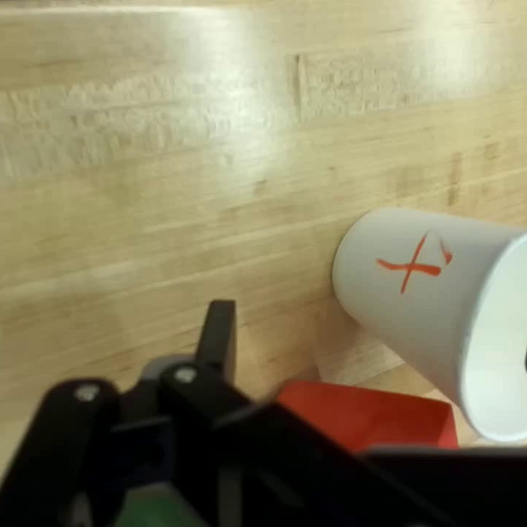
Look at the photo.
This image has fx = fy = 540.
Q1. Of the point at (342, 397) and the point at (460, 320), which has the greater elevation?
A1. the point at (460, 320)

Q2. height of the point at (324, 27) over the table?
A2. 0.0 inches

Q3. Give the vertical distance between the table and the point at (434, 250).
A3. 2.3 inches

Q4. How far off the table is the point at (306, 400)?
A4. 0.8 inches

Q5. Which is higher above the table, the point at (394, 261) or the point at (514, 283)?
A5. the point at (514, 283)

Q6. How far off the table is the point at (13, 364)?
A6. 0.0 inches

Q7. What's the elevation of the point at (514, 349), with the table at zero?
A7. 2.6 inches

